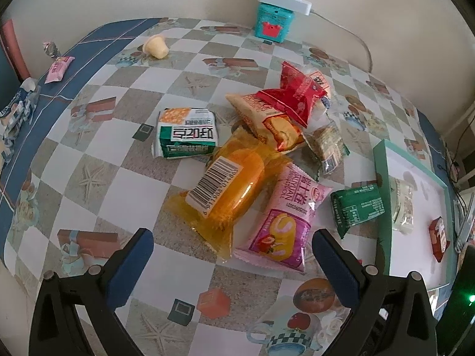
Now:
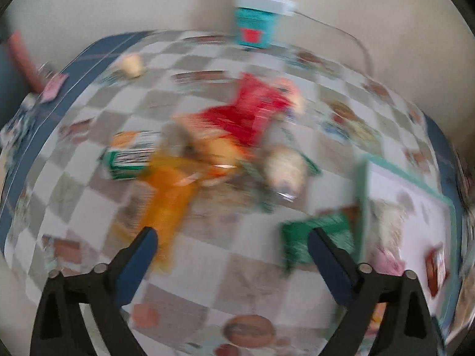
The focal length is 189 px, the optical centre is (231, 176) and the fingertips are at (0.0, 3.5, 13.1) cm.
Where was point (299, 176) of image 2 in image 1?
[340, 154]
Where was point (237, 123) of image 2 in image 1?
[290, 105]
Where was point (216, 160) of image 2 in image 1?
[282, 136]
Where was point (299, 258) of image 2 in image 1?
[352, 222]
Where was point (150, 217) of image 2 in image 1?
[230, 193]
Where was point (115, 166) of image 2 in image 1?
[173, 141]
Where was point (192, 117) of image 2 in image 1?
[245, 97]
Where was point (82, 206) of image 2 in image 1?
[117, 189]
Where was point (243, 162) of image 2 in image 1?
[304, 138]
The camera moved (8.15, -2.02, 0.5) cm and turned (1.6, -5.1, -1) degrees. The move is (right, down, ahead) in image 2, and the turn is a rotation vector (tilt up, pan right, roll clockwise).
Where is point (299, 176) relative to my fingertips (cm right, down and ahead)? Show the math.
In image 1: (340, 154)
Lens distortion: too large to triangulate
Depth ≈ 18.8 cm
Right of the camera ≈ 7.1 cm
Down from the camera ≈ 0.0 cm
Offset = (right, down, depth) − fingertips = (7.1, 0.0, 18.8) − (0.0, 3.5, 13.1) = (7.1, -3.5, 5.7) cm
Between the fingers? no
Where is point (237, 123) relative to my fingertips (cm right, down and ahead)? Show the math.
In image 1: (290, 105)
Lens distortion: too large to triangulate
Depth ≈ 18.8 cm
Right of the camera ≈ 0.7 cm
Down from the camera ≈ -5.5 cm
Offset = (right, down, depth) − fingertips = (0.7, -5.5, 18.8) − (0.0, 3.5, 13.1) = (0.7, -9.0, 5.7) cm
Between the fingers? no
